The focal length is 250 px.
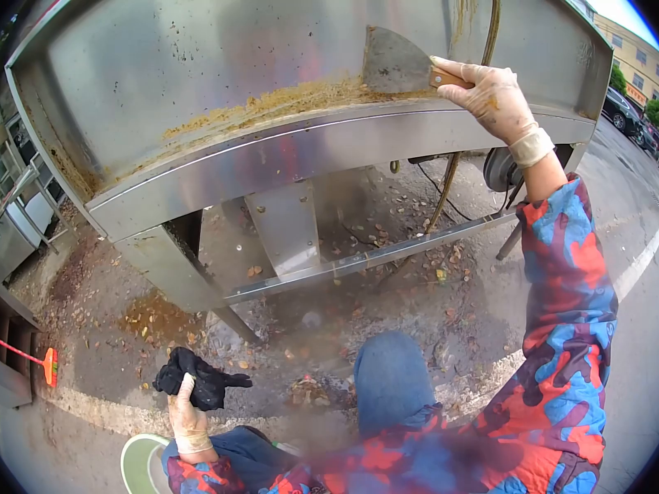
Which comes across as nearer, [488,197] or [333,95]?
[333,95]

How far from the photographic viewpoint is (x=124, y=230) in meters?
0.30

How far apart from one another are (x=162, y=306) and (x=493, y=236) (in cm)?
173.6

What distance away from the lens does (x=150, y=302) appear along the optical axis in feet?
3.43

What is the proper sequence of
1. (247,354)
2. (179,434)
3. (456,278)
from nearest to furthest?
(179,434) < (247,354) < (456,278)

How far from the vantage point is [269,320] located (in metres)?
0.97

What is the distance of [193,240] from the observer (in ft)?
2.35

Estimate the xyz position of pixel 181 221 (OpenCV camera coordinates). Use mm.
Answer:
(-473, -81, 702)

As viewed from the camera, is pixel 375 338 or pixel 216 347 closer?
pixel 375 338

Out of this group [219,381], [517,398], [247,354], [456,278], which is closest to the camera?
[517,398]

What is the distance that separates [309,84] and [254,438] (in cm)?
86.2

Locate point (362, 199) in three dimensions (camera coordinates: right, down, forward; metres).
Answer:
(0.182, -0.257, 1.348)

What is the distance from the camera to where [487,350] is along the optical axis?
0.80 meters

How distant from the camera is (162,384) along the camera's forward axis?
30.2 cm

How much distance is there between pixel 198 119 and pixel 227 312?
59.4cm

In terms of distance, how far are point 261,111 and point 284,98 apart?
3.6 cm

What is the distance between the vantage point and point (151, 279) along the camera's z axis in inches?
16.34

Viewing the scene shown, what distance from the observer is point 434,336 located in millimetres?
880

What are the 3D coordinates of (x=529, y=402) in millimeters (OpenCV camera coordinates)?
(202, 157, 156)

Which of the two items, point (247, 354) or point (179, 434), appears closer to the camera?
point (179, 434)

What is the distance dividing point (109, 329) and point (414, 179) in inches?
77.17

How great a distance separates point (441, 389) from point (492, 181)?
0.73 metres

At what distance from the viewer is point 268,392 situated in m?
0.78
